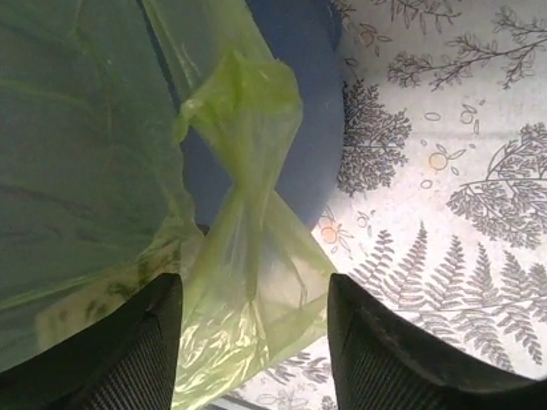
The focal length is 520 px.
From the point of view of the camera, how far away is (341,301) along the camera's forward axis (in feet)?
0.40

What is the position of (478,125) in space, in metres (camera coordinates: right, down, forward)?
(0.097, -0.037, 0.248)

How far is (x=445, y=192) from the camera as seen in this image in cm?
26.5

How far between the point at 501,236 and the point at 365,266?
0.08m

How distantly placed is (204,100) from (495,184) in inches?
6.63

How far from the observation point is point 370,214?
0.29 m

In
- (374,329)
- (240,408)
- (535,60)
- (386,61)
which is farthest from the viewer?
(240,408)

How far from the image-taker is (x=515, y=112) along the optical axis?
0.24 m

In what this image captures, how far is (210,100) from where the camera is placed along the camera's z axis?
13.9 cm

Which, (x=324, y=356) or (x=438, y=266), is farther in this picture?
(x=324, y=356)

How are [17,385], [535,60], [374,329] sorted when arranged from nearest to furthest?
[17,385] → [374,329] → [535,60]

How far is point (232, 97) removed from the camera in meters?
0.14

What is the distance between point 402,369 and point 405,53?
0.21 metres

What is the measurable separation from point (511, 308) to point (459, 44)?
131 millimetres

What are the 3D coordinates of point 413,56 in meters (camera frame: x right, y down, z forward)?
(0.068, -0.072, 0.256)

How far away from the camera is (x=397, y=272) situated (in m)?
0.29

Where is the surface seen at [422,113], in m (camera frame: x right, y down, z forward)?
(0.074, -0.045, 0.261)

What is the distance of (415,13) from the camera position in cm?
25.0

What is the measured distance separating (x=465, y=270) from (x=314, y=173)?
0.307 feet

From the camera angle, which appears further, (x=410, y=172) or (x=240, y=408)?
(x=240, y=408)

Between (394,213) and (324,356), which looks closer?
(394,213)

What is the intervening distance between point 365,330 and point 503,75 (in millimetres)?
183

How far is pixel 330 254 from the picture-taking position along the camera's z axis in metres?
0.32
